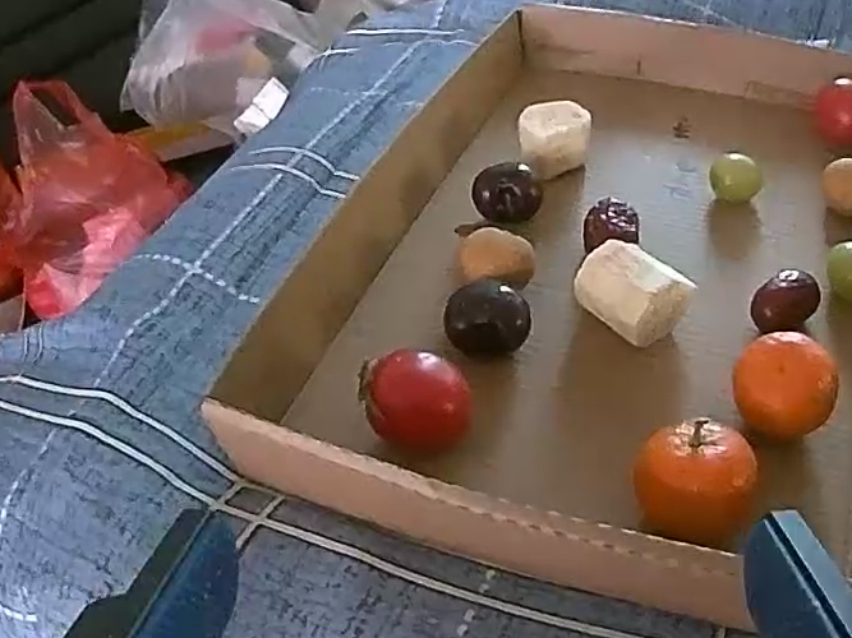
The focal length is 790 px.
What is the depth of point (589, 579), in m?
0.198
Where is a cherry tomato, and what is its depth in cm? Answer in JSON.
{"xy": [843, 112], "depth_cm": 34.5}
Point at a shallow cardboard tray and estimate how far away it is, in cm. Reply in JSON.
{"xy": [551, 542], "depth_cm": 18.9}
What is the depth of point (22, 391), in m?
0.273
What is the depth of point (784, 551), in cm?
9.8
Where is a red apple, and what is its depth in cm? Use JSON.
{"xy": [422, 400], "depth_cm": 22.9}
